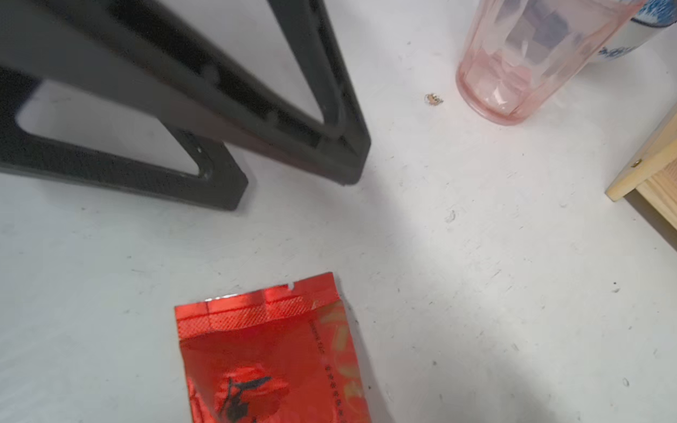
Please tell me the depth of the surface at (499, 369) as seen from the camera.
Approx. 14.5cm.

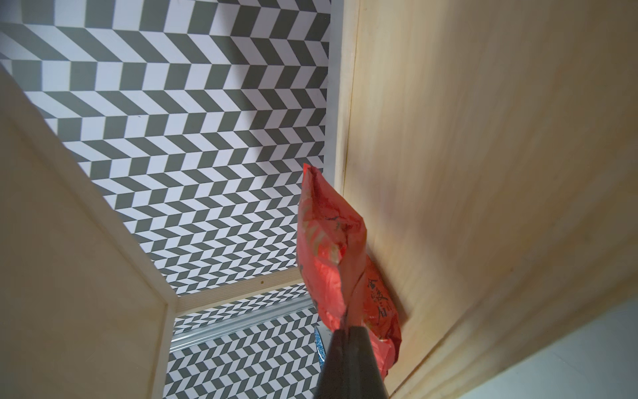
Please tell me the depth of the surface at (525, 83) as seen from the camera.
Approx. 6.1cm.

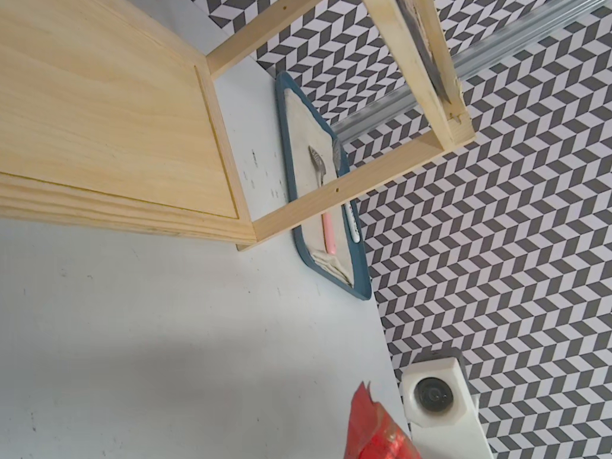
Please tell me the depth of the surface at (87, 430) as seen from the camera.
Approx. 21.4cm.

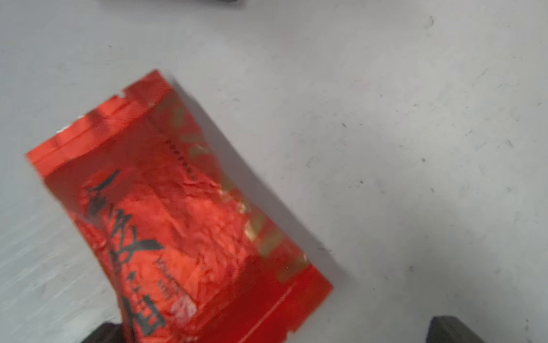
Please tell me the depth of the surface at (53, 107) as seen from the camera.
Approx. 12.1cm.

